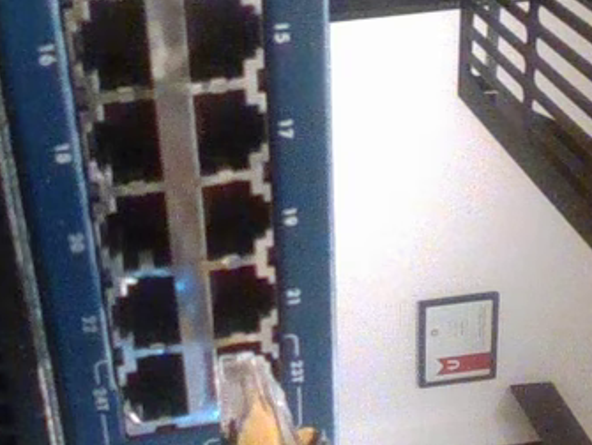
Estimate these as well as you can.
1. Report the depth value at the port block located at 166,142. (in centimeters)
roughly 15.2 cm
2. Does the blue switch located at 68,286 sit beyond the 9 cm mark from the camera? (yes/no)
yes
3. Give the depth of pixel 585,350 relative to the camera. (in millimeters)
roughly 4861 mm
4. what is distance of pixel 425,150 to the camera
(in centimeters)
roughly 416.8 cm
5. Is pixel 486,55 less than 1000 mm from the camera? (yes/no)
yes
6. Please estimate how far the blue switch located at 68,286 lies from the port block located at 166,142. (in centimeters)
roughly 2.7 cm
